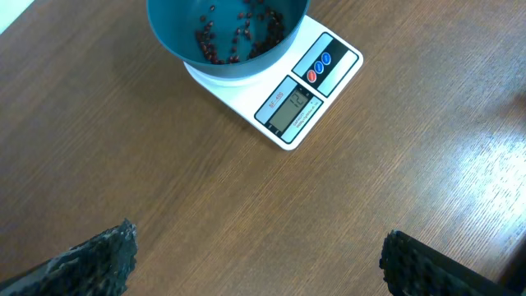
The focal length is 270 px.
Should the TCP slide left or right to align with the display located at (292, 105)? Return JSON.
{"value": "right"}
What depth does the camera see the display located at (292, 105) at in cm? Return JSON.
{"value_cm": 32.1}
